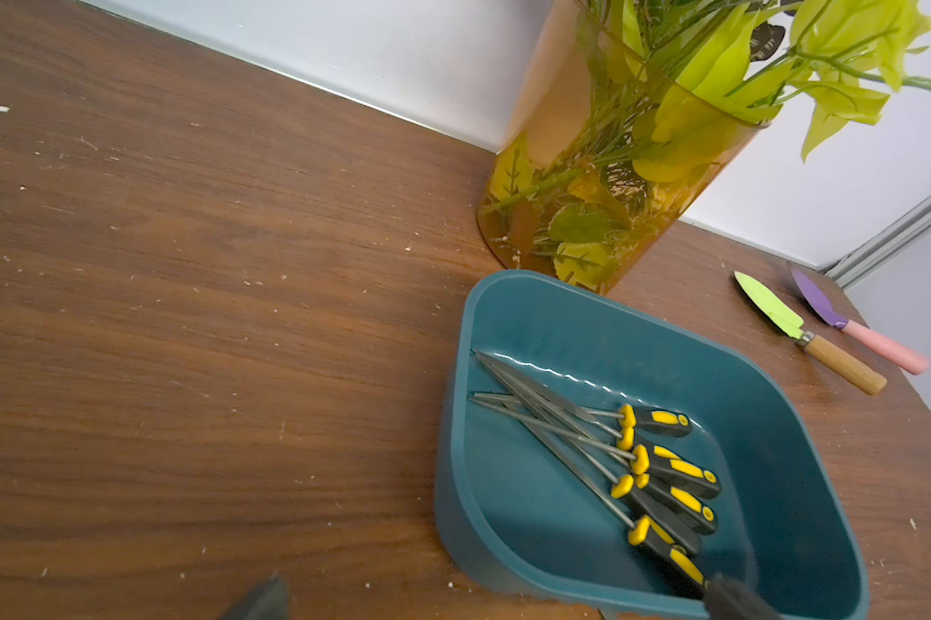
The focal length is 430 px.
Q: Operator question: how far should I jog the arm left/right and up/down to center on the amber vase? Give it in cm. Positive means left and down.
A: -8.3, -6.7
